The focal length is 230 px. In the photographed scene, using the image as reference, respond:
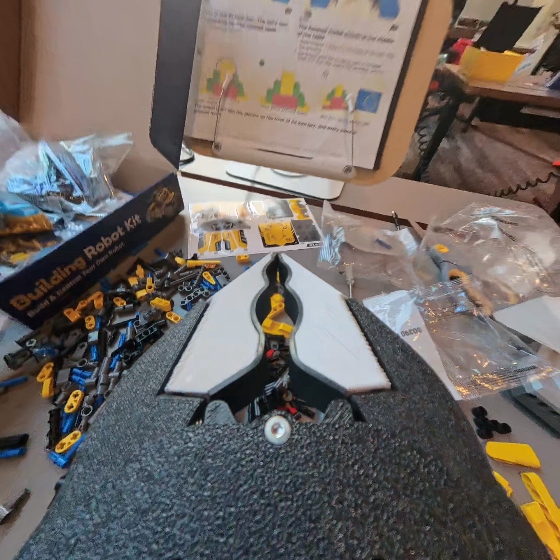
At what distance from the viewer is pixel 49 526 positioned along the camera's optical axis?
0.137ft

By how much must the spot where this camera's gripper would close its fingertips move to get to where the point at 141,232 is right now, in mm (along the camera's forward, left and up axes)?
(142, 174, 46)

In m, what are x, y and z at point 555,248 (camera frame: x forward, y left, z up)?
(0.205, -0.240, 0.027)

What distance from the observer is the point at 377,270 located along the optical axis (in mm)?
282

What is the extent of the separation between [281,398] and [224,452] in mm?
157

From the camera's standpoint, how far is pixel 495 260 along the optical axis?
0.746 feet

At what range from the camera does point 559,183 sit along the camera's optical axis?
203.3cm

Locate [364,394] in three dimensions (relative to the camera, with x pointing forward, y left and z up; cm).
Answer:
(6.3, -2.3, -3.1)

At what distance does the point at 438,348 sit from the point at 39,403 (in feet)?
1.123

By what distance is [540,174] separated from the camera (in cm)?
219.4

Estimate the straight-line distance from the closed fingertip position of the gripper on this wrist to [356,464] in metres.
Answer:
0.119

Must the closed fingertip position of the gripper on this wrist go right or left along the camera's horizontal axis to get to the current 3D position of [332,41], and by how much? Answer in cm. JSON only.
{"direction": "right", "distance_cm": 6.8}

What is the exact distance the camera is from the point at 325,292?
0.101 meters

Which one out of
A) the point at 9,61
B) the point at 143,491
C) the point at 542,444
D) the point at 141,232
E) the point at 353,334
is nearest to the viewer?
the point at 143,491

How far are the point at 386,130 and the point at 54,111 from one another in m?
0.496

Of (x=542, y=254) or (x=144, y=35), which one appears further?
(x=144, y=35)

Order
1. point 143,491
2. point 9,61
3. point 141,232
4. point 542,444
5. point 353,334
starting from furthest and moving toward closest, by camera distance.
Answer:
point 9,61 > point 141,232 > point 542,444 > point 353,334 > point 143,491

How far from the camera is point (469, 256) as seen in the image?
259 millimetres

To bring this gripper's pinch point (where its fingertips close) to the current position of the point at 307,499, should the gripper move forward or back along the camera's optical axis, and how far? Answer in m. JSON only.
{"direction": "back", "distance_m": 0.111}

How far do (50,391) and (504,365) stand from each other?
0.382 meters

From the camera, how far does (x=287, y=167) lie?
0.345 metres

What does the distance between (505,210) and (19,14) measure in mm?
695

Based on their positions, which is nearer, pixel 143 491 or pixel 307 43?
pixel 143 491

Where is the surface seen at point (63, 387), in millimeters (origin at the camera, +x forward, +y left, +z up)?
(184, 169, -84)

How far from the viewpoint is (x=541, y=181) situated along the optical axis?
2.031m

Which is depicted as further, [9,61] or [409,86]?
[9,61]

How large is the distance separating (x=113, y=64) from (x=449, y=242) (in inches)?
19.89
